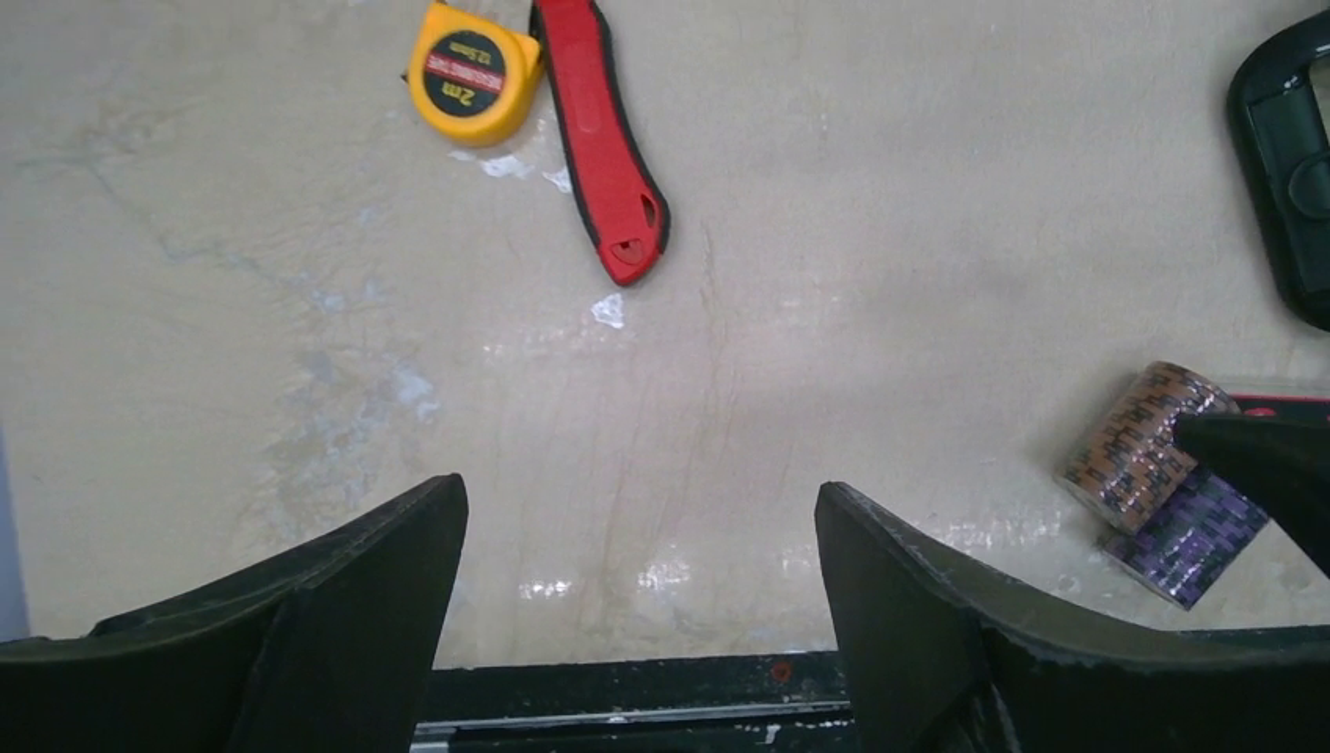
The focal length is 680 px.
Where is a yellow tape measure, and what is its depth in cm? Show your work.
Location: (472, 71)
Edge pixels: (413, 56), (529, 103)
Apparent size = sqrt((529 - 413)^2 + (103 - 56)^2) = 125 px
True size: about 5.8 cm
Distance from the camera = focal length * true size / apparent size = 680 * 5.8 / 125 = 31.6 cm
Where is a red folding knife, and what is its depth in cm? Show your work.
Location: (621, 203)
Edge pixels: (563, 148), (627, 127)
Apparent size = sqrt((627 - 563)^2 + (148 - 127)^2) = 67 px
True size: about 3.1 cm
Distance from the camera = focal length * true size / apparent size = 680 * 3.1 / 67 = 31.5 cm
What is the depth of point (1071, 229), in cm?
32.0
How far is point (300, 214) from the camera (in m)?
0.35
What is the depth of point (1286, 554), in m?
0.32
